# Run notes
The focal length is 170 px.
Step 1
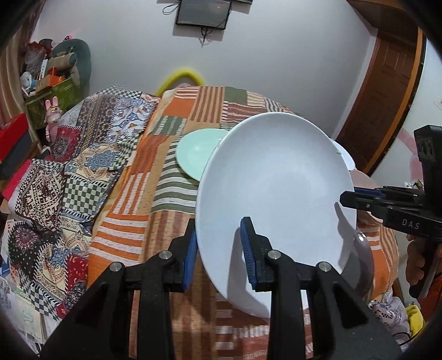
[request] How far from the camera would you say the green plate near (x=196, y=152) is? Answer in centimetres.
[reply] about 37.2cm
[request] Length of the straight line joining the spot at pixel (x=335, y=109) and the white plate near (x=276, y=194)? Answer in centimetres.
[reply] about 240.9cm
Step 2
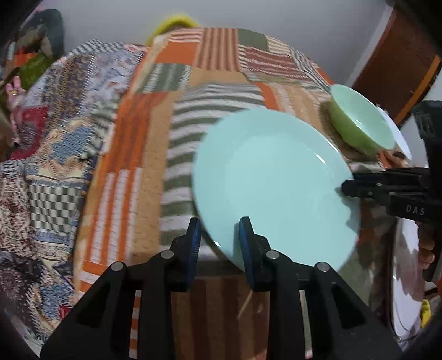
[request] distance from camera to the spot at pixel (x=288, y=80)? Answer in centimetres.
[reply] about 32.0cm
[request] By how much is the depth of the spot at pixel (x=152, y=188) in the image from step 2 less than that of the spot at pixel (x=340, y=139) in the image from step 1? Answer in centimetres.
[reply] 180.5cm
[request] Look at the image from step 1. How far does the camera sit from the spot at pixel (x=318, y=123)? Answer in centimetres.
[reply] about 191.4cm
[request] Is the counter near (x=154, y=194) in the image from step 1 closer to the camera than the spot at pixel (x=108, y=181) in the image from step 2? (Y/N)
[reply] N
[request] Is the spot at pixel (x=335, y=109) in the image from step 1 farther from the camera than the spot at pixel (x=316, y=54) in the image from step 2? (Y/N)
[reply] Y
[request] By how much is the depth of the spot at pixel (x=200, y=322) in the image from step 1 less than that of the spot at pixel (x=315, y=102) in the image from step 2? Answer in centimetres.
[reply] 8.3cm
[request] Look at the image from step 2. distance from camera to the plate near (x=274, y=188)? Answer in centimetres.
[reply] about 14.8cm
